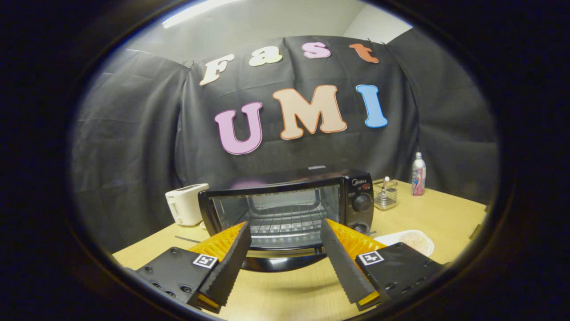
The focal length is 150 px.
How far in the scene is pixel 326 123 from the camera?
701mm

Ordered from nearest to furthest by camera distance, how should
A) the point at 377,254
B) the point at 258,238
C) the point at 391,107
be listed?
the point at 377,254 < the point at 258,238 < the point at 391,107

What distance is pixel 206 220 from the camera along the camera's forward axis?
23.8 centimetres

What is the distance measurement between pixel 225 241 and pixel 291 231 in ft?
0.87

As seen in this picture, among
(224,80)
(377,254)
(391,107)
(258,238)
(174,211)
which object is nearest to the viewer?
(377,254)

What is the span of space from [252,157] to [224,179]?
23.0 centimetres

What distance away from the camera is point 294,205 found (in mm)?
470

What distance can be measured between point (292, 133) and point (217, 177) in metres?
0.52

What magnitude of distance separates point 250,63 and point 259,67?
97 millimetres

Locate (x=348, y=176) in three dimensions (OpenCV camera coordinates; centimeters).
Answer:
(10.5, 2.1, 23.9)

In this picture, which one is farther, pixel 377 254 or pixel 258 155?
pixel 258 155

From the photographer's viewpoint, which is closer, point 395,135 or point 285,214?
point 285,214

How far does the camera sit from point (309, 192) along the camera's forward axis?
18.63 inches

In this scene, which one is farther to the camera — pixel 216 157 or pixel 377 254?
pixel 216 157

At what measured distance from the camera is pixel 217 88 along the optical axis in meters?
0.75

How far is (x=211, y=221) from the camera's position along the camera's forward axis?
0.24 meters

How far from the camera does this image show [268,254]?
26.8cm

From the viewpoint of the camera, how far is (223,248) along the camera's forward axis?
87 millimetres

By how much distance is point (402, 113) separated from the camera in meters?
0.64

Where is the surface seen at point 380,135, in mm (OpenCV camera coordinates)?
(515, -197, 688)

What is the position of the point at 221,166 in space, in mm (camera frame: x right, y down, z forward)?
(-388, 4, 780)

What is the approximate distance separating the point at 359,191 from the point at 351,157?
53.0 cm

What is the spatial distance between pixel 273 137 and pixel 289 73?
0.47 meters
